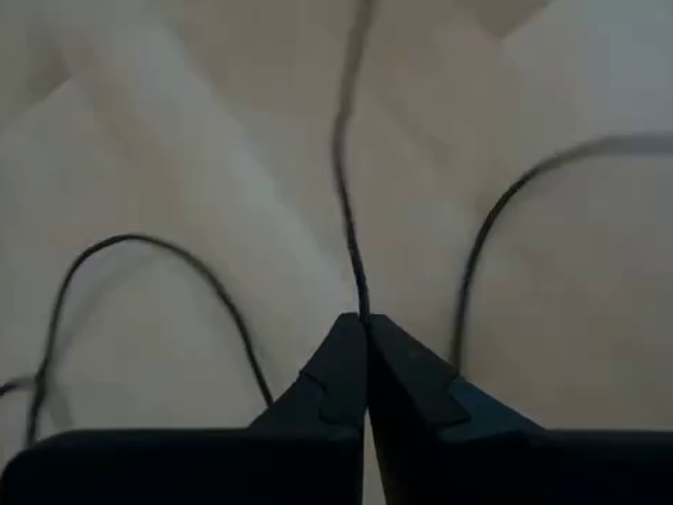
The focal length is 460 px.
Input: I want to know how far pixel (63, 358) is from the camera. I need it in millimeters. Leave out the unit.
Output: 155
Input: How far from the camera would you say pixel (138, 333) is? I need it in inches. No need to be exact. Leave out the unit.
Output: 6
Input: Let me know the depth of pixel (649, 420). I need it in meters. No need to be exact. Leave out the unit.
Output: 0.12
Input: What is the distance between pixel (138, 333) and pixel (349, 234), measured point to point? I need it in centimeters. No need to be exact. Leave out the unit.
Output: 8
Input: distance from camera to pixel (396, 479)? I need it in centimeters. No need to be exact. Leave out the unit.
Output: 8
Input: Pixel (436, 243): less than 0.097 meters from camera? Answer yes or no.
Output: no
